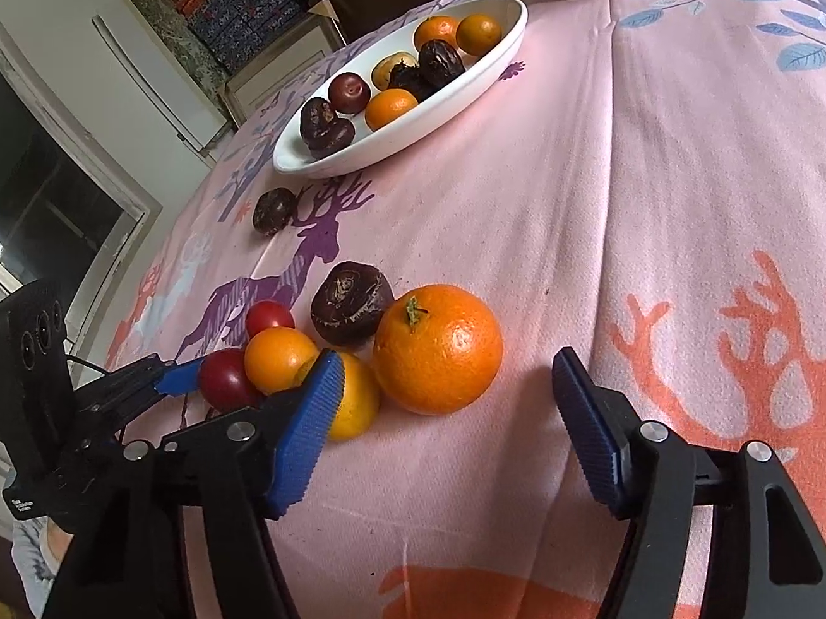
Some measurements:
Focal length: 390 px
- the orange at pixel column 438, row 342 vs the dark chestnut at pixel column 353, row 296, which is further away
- the dark chestnut
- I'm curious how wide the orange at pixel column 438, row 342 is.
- 0.04 metres
